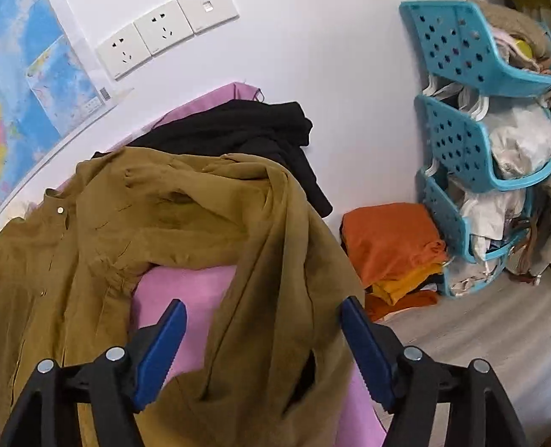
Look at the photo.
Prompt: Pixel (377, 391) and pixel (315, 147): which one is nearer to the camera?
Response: Pixel (377, 391).

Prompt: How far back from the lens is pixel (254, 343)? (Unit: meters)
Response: Approx. 0.115 metres.

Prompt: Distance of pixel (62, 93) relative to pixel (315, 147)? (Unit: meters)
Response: Approx. 0.513 metres.

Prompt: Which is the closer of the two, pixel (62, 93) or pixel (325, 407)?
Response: Pixel (325, 407).

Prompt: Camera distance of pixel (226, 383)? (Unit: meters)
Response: Approx. 0.105 metres.

